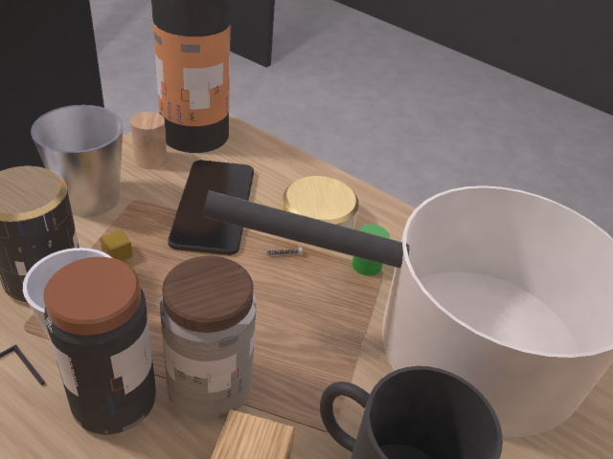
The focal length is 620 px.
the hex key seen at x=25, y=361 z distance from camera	52.4 centimeters
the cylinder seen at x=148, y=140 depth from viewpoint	71.9 centimeters
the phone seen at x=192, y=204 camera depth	69.0 centimeters
